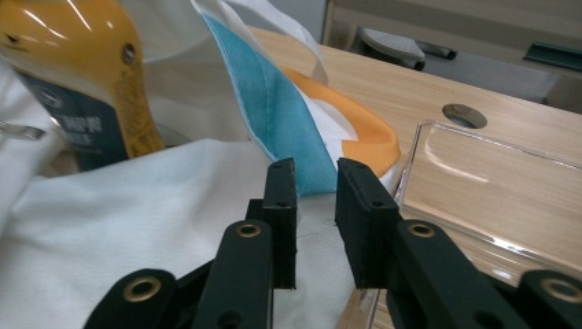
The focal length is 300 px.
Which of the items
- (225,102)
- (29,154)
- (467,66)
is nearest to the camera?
(29,154)

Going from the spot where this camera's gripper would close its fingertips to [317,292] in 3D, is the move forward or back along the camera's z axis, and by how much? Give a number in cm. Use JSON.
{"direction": "forward", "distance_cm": 2.8}

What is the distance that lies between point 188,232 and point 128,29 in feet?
0.35

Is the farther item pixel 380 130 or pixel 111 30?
pixel 380 130

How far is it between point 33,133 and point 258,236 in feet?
0.69

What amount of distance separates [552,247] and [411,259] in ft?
0.78

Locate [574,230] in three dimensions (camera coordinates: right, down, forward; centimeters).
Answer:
(22.6, 5.3, 23.6)

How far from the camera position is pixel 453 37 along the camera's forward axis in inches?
47.43

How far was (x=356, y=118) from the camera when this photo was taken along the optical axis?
0.648 ft

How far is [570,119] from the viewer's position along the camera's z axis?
0.36m

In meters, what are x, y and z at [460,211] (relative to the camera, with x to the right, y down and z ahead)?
(0.138, 0.039, 0.241)

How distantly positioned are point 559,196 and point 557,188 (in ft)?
0.04

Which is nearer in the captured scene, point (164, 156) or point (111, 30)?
point (111, 30)

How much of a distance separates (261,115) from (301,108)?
0.02 meters

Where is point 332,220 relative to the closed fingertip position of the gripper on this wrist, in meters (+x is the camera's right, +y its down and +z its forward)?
(0.012, 0.021, 0.033)

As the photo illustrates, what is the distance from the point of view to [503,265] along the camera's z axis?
0.21 m

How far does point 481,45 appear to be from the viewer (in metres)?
1.18

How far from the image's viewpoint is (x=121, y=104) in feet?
0.53

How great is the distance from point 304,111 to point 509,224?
203 mm

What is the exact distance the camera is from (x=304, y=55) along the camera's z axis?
42.6cm

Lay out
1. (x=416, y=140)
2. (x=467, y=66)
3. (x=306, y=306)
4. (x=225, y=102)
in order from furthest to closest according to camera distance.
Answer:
(x=467, y=66) > (x=416, y=140) > (x=225, y=102) > (x=306, y=306)

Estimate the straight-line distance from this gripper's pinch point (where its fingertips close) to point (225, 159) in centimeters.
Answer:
8.1

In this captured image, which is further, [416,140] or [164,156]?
[416,140]

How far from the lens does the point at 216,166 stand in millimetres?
174

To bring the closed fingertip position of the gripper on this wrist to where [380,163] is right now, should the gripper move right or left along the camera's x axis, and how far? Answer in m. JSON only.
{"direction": "right", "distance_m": 0.041}

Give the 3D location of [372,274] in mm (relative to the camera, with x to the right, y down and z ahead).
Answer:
(22, 30, 79)

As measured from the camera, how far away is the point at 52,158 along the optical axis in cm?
19.5
